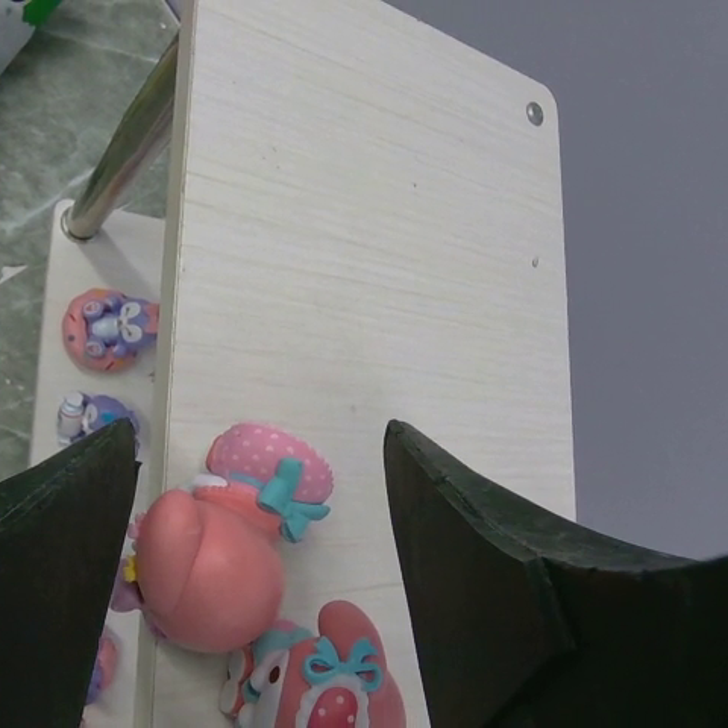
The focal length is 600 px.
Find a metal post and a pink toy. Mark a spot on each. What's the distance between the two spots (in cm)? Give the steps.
Metal post: pixel (141, 135), depth ~ 31.0 cm
Pink toy: pixel (296, 678), depth ~ 14.8 cm
Gap in the image plane ~ 21.1 cm
Depth gap = 31.0 - 14.8 = 16.2 cm
Total distance = sqrt(gap in the image plane**2 + depth gap**2) = sqrt(21.1**2 + 16.2**2) = 26.6 cm
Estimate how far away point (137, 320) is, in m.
0.425
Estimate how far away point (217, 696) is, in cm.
18.0
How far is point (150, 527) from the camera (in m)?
0.143
